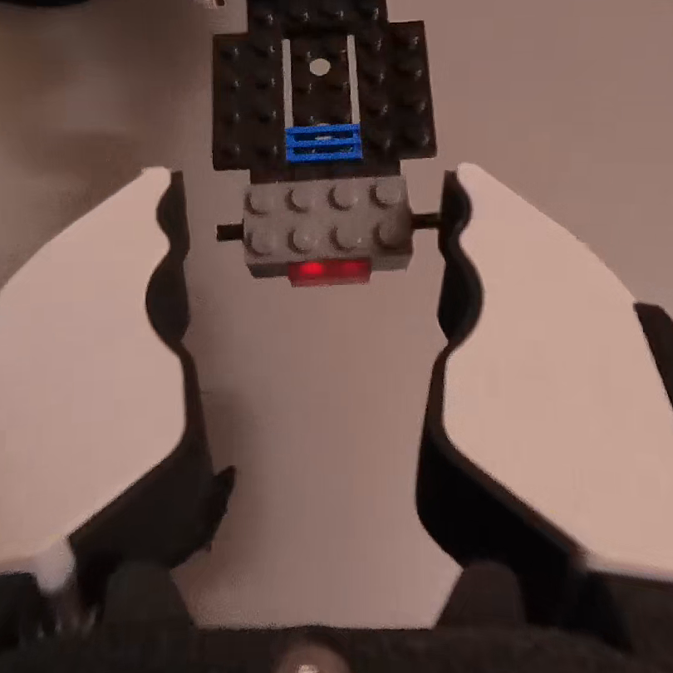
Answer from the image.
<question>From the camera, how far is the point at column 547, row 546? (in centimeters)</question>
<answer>6.9 cm</answer>
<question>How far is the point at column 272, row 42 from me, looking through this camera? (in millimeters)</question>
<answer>141 mm</answer>
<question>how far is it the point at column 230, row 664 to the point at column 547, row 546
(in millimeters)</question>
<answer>31 mm</answer>
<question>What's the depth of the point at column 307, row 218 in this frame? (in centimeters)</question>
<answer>12.7 cm</answer>
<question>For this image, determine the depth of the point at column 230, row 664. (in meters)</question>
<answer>0.056 m</answer>
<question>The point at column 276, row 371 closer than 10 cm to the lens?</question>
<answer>Nope</answer>
